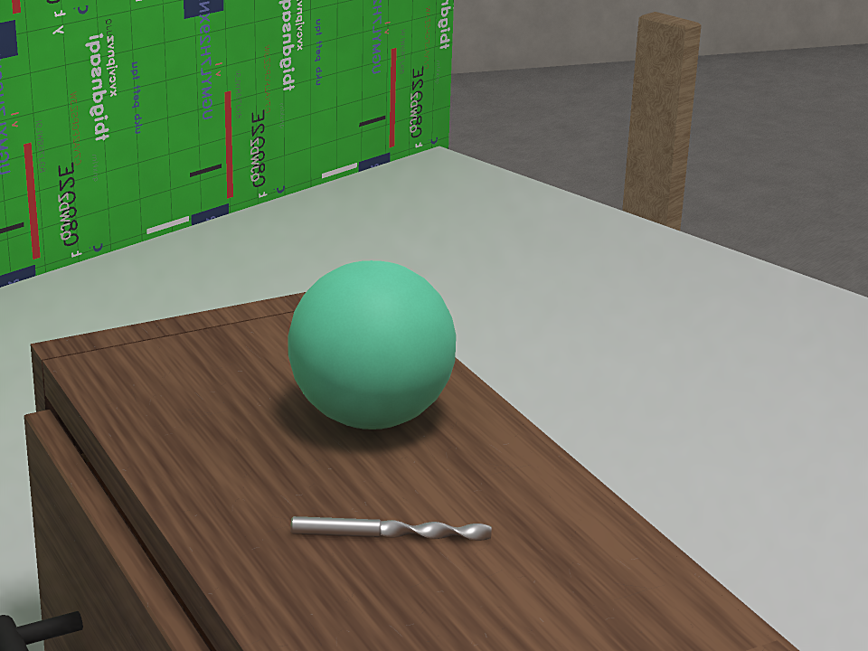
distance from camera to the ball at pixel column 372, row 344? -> around 623 millimetres
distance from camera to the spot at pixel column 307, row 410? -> around 676 millimetres
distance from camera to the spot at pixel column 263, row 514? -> around 603 millimetres
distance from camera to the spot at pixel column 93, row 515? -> around 634 millimetres
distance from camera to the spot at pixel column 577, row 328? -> around 1134 millimetres
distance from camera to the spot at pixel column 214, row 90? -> around 1250 millimetres
